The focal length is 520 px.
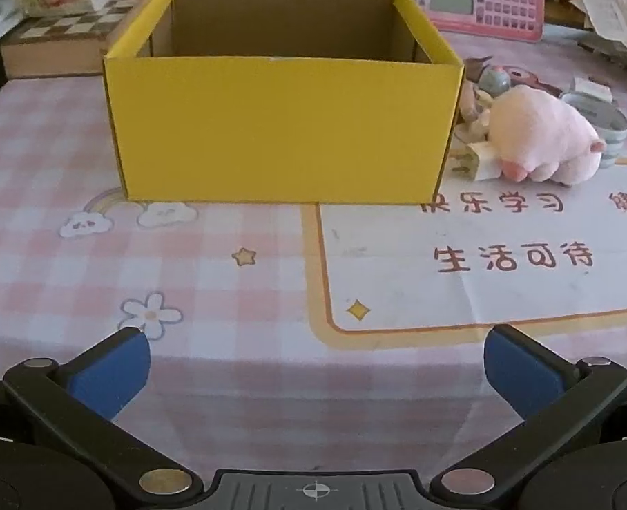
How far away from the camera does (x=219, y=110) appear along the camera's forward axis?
0.33 m

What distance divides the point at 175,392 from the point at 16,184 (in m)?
0.24

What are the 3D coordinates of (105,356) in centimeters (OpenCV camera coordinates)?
(-4.8, 2.4, 11.2)

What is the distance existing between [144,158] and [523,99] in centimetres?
30.7

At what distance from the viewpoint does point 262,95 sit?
32.3 cm

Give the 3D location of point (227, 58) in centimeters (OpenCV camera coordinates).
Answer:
(-5.4, -12.2, 30.3)

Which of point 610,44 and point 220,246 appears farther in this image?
point 610,44

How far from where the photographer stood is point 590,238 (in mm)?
383

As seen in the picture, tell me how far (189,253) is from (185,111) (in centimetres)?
9.6

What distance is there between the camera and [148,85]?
0.31 m

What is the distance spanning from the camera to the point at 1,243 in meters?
0.34

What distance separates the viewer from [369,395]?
302 mm

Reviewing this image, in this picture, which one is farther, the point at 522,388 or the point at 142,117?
the point at 142,117

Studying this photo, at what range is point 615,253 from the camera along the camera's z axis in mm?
372

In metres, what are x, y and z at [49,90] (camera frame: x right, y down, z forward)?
(-0.302, -0.181, 0.510)

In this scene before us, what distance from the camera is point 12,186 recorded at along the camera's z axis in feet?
1.26

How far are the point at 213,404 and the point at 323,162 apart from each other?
0.598 feet

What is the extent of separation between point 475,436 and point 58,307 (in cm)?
28.9

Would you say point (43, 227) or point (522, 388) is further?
point (43, 227)

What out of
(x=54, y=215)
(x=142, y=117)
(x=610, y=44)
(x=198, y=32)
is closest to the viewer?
(x=142, y=117)

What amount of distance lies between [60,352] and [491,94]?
0.48 metres

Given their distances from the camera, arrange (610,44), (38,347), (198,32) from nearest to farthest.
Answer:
1. (38,347)
2. (198,32)
3. (610,44)

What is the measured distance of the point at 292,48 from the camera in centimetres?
50.9
